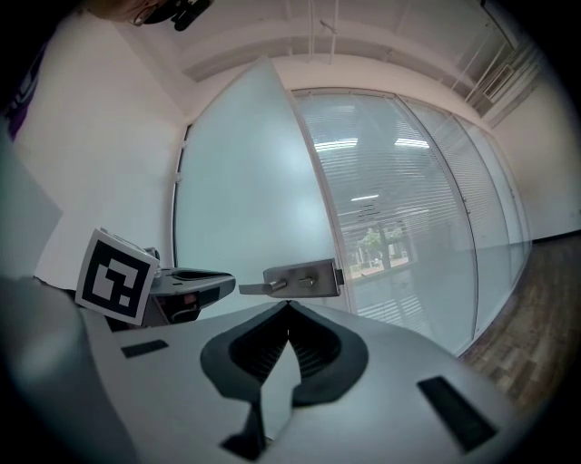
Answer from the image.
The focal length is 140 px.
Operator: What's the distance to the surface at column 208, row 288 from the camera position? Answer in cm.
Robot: Approximately 16.5 cm.
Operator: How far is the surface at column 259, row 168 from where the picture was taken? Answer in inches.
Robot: Approximately 14.9 in.
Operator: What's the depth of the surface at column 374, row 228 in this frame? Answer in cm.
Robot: Approximately 55.2 cm.
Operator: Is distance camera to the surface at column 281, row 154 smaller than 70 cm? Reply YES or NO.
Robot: YES.
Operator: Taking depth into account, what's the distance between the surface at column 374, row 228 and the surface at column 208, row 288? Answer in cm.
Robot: Approximately 63.0 cm.
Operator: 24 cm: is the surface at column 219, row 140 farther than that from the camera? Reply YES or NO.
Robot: YES.
